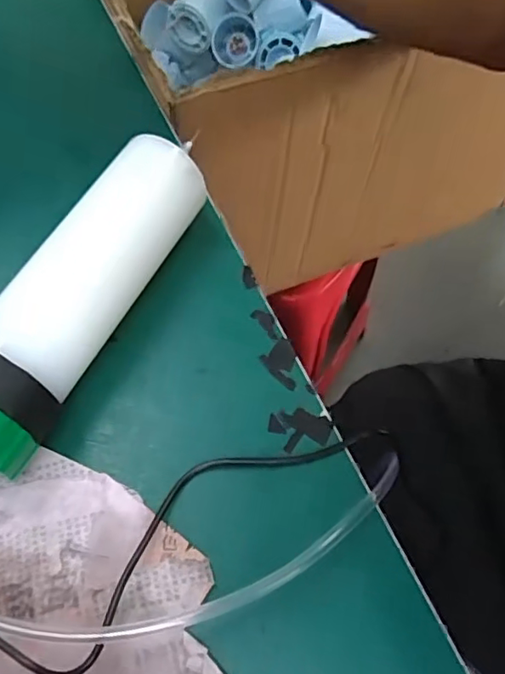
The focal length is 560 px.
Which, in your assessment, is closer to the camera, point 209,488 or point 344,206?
point 209,488

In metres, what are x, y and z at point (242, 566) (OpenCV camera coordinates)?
(-0.004, 0.107, 0.250)

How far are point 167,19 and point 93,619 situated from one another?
2.070 ft

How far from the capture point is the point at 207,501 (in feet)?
0.868

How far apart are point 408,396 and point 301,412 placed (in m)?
0.234

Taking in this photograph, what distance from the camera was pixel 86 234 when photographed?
29.4 centimetres

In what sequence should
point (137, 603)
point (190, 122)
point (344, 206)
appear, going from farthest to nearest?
point (344, 206) > point (190, 122) > point (137, 603)

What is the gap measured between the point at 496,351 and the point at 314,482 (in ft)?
3.713

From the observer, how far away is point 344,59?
1.343ft

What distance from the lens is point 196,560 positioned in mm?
245

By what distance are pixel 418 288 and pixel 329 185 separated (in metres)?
0.795

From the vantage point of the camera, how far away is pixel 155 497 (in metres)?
0.261

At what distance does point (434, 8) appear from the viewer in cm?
35.5

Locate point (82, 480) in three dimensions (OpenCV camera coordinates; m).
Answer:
(-0.084, 0.071, 0.264)

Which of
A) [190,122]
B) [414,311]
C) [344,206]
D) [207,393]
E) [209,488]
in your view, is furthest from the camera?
[414,311]

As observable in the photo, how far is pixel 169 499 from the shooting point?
0.262 m

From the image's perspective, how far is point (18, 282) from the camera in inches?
10.67

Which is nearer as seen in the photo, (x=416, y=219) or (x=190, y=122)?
(x=190, y=122)

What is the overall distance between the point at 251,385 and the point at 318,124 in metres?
0.257

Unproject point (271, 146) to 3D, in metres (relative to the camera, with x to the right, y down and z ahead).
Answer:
(0.014, -0.149, 0.462)

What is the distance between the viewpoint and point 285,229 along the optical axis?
571 mm

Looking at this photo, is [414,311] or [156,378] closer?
[156,378]

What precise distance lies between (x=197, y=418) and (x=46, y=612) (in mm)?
116
